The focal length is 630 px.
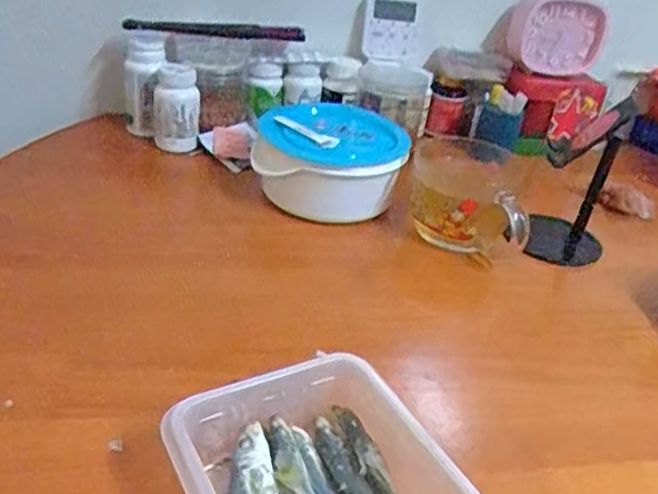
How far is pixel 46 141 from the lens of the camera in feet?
2.46

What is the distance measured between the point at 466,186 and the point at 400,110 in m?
0.24

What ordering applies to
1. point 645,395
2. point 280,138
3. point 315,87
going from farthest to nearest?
point 315,87
point 280,138
point 645,395

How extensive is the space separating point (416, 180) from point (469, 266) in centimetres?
9.6

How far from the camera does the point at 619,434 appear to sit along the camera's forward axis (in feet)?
1.42

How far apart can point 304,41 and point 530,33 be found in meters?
0.30

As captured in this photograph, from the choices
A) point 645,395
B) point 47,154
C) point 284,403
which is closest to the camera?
point 284,403

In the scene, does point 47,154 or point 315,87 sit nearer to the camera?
point 47,154

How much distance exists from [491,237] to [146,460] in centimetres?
37.5

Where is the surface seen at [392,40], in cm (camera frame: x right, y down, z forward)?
(8.4, -27.4, 83.4)

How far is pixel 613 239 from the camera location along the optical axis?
27.08 inches

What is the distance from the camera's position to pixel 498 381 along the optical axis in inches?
18.52

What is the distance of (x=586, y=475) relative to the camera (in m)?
0.40

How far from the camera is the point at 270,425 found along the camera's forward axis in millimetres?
363

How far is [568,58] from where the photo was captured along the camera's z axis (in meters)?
0.85

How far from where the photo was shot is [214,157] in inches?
29.98

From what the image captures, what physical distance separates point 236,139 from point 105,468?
48.2cm

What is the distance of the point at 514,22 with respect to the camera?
2.771ft

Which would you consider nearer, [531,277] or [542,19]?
[531,277]

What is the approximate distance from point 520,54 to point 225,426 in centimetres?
68.1

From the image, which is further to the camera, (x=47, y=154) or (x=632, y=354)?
(x=47, y=154)

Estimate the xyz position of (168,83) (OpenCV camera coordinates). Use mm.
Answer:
(-184, -189, 725)

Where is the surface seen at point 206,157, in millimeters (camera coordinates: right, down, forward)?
(-148, -109, 765)
